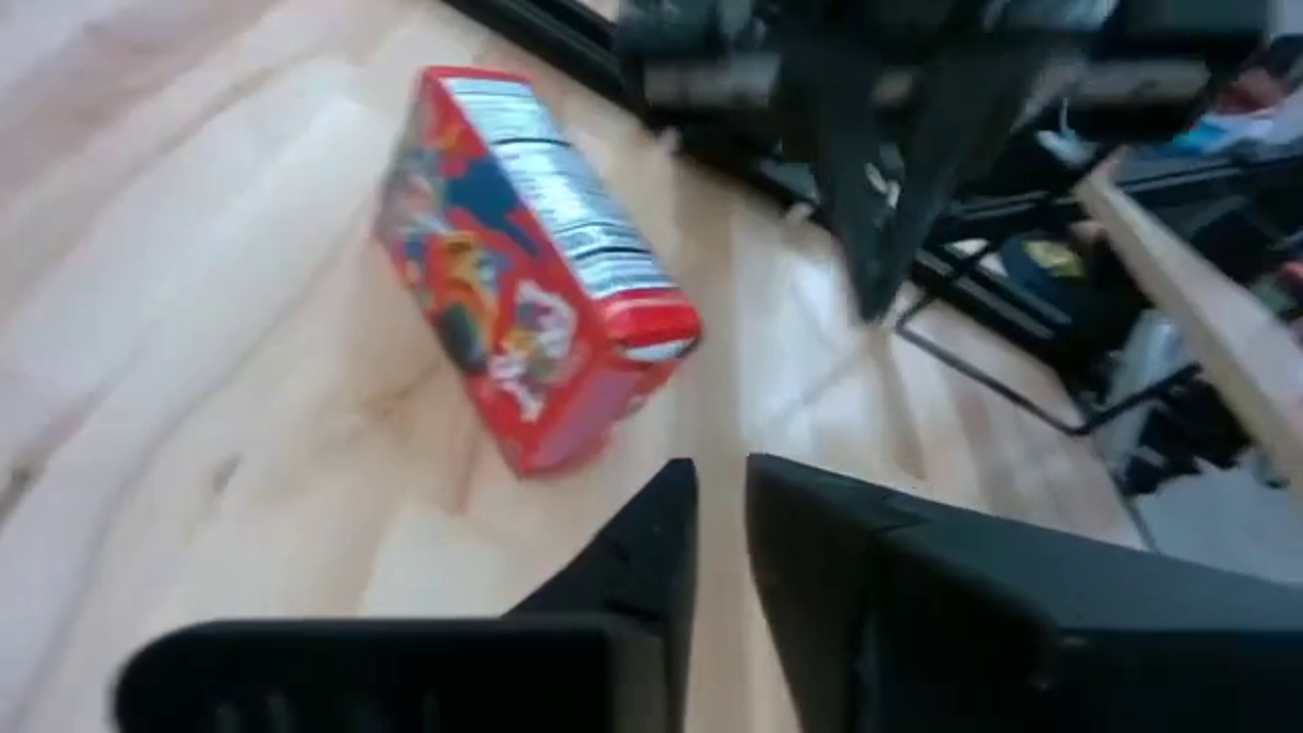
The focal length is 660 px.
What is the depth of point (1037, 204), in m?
0.462
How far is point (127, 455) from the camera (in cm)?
16.6
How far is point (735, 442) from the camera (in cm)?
29.9
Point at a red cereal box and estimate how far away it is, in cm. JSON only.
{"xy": [526, 241], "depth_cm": 20.4}
